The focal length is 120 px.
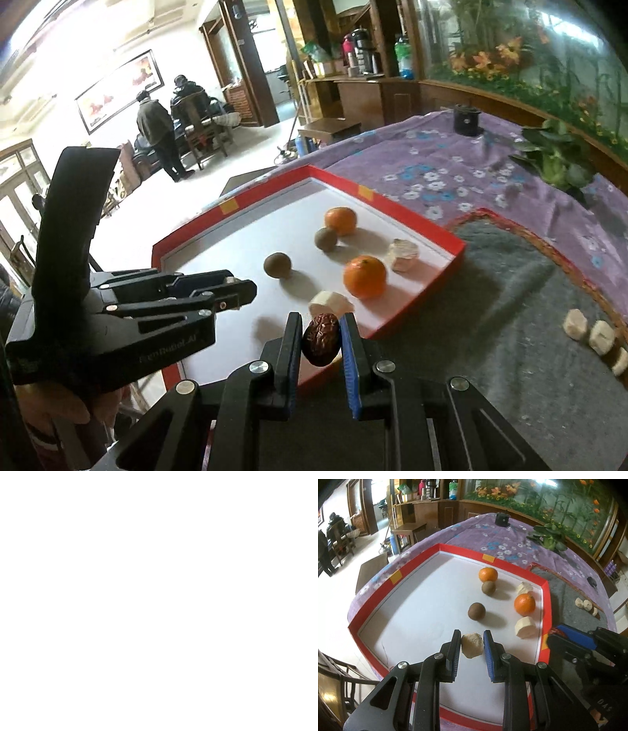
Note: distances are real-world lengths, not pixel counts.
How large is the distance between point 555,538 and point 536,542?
0.309 ft

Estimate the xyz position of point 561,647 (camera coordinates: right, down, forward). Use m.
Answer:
(0.083, 0.039, 0.082)

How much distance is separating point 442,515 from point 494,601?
1.483 m

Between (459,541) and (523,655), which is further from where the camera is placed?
(459,541)

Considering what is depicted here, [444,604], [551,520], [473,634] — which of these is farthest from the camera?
[551,520]

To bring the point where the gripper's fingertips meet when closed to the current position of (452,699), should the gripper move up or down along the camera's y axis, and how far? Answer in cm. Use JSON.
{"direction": "down", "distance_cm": 7.0}

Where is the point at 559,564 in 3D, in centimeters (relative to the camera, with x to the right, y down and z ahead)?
(32.2, -15.3, 33.3)

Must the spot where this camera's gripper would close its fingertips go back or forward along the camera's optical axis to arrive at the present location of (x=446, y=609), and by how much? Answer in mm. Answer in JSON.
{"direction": "forward", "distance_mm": 39}

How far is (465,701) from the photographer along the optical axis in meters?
0.101

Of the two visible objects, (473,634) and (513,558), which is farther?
(513,558)

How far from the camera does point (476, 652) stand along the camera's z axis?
11.1 centimetres

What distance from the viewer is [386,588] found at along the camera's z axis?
0.531ft

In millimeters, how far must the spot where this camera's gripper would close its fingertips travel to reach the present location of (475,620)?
26

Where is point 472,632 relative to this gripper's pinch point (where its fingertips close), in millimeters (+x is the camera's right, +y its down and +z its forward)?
(2, 0, 22)

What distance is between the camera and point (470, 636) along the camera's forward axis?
0.115m

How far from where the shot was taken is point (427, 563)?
232 millimetres

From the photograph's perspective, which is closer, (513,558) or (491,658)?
(491,658)

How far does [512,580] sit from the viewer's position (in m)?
0.228

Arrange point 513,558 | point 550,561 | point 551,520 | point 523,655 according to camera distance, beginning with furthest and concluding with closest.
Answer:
point 551,520
point 550,561
point 513,558
point 523,655

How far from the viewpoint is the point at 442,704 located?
9.6 cm

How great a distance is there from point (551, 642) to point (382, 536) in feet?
10.521

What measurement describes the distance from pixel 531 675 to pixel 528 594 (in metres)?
0.127

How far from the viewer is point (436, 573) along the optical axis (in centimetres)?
21.5

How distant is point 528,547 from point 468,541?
215 millimetres

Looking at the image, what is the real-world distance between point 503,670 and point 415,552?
0.987 feet

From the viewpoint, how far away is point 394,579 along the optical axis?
0.567ft

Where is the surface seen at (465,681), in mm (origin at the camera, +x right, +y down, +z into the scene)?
(-7, 86, 116)
